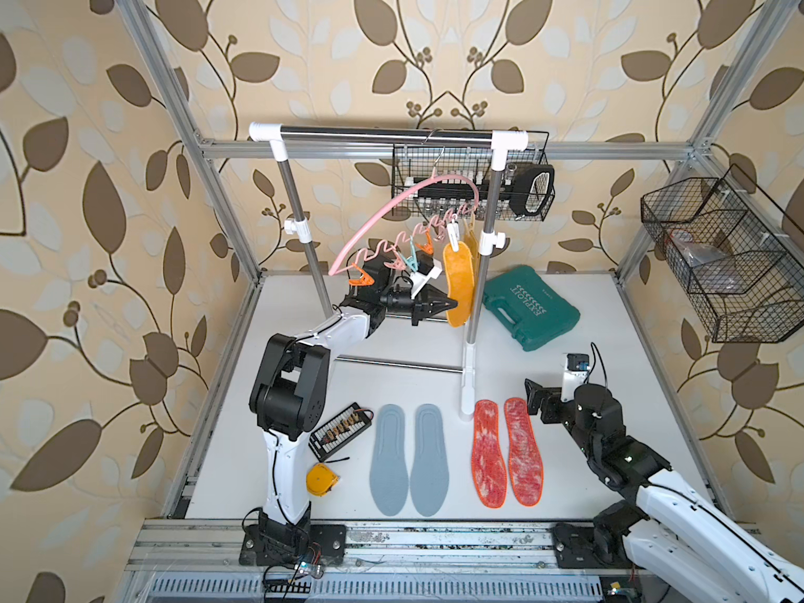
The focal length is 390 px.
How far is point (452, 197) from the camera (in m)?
0.86
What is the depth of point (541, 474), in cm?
83.8
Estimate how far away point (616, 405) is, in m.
0.60
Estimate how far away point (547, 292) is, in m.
1.11
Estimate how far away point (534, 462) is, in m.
0.85
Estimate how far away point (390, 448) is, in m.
0.88
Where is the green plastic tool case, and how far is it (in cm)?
(521, 298), 109.9 cm
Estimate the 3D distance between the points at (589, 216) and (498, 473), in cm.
74.2
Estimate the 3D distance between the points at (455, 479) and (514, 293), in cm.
53.6
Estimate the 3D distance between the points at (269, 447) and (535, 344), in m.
0.70
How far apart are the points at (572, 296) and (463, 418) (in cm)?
52.4
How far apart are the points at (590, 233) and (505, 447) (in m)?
0.67
